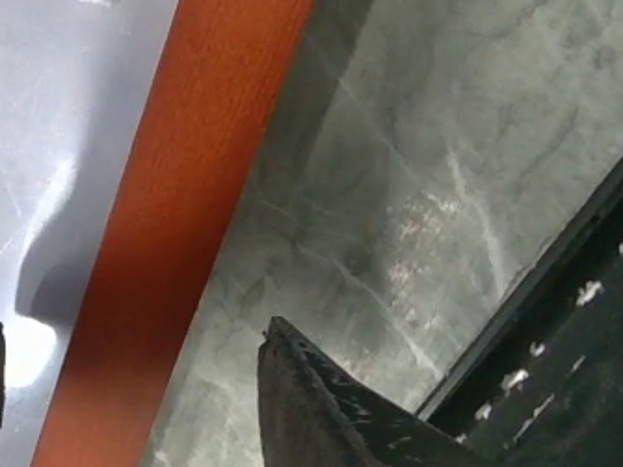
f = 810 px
Q: Please report the distance between the lens and point (220,181). Tell me briefly.
A: Maybe 5.6 inches.
Q: Distance, point (198,253) to point (220,181)? Tell me briefly.
A: Around 0.6 inches.
Q: camera to point (473,397) distance pls
Answer in a sentence.
A: Point (473,397) sits about 6.8 inches away.
